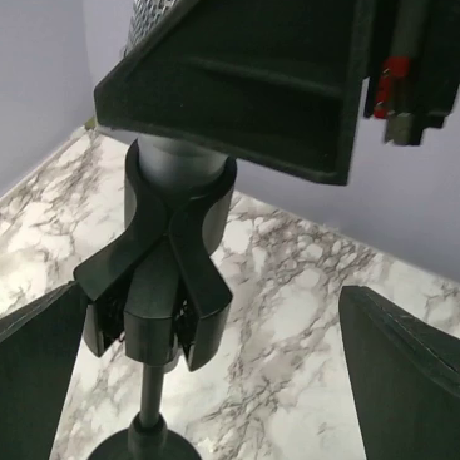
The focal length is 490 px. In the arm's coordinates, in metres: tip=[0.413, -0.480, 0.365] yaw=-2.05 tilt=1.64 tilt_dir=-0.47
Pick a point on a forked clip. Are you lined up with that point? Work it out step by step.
Forked clip: pixel (156, 271)
Going straight down, the gripper lands at: (212, 323)
Error right in the image ≈ -0.020 m
Error up in the image ≈ 0.020 m
Image right, in the arm's axes = (cos(yaw), sin(yaw)) = (cos(-2.05), sin(-2.05)) = (-0.461, -0.887)
Image up, in the arm's axes = (-sin(yaw), cos(yaw)) = (0.887, -0.461)
Move = error right · image right + error up · image up = -0.020 · (-0.461, -0.887) + 0.020 · (0.887, -0.461) = (0.027, 0.009) m
Goal = tip + move = (0.413, -0.480) + (0.027, 0.009) = (0.440, -0.471) m
Distance to move = √(0.027² + 0.009²) = 0.028 m
Lined up (within 0.02 m)? 0.028 ≥ 0.02, so no
